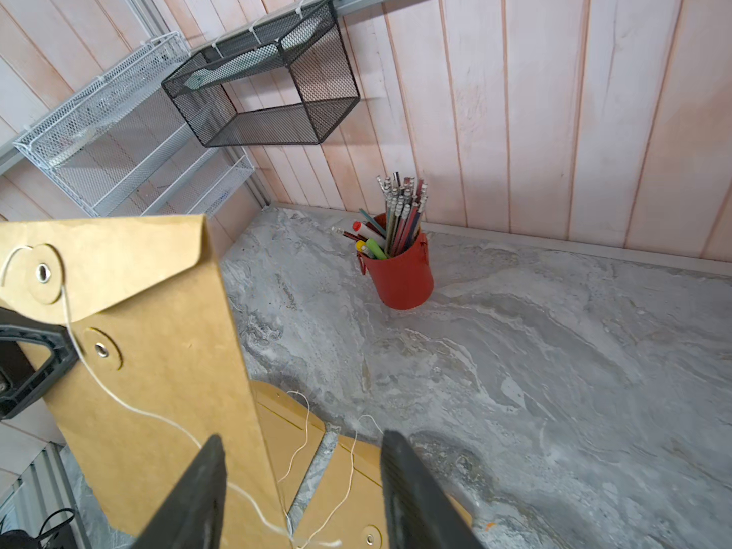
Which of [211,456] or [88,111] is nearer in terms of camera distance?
[211,456]

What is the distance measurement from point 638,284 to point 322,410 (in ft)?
1.45

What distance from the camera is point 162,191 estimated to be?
659 mm

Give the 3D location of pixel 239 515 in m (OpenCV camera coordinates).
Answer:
(-0.071, 0.125, 0.182)

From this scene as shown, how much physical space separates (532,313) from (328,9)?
0.47m

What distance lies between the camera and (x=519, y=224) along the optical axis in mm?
615

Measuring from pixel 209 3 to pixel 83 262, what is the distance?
63.1 centimetres

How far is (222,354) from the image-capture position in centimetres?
13.5

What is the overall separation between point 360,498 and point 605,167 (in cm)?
49.8

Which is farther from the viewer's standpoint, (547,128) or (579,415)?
(547,128)

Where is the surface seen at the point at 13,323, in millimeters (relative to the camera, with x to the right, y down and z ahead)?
(-191, 26, 153)

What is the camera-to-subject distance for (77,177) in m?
0.53

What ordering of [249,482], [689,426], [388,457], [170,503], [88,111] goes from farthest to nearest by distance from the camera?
[88,111] → [689,426] → [249,482] → [388,457] → [170,503]

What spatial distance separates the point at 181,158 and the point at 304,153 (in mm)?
274

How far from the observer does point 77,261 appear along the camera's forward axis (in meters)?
0.13

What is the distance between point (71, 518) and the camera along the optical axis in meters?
0.51

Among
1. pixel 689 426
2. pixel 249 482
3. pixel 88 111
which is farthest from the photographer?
pixel 88 111

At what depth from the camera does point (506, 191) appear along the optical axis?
0.58 metres

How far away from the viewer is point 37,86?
19.49 inches

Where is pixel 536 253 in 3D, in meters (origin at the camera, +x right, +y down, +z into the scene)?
(0.250, -0.031, 0.562)

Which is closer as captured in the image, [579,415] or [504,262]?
[579,415]

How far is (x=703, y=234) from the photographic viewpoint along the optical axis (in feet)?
1.62

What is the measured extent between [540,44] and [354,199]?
428 millimetres
